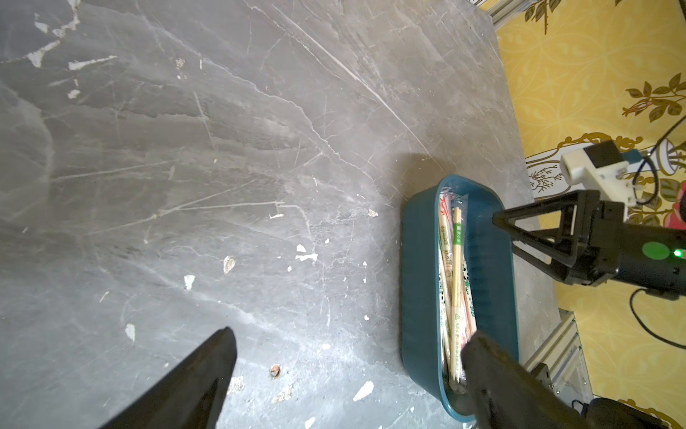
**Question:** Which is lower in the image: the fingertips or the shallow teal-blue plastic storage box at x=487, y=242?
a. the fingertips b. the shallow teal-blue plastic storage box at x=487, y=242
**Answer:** a

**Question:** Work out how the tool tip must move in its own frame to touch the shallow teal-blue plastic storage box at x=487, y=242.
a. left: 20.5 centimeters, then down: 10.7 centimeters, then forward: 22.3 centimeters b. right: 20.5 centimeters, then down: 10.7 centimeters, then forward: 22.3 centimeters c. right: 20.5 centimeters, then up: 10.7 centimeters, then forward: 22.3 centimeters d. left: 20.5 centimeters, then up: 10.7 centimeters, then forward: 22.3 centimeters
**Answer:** b

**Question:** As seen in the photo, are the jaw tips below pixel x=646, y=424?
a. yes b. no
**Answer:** b

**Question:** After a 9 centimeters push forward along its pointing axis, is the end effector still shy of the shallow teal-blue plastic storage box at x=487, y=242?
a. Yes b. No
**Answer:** a

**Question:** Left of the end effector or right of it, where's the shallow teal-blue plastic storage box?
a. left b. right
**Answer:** b

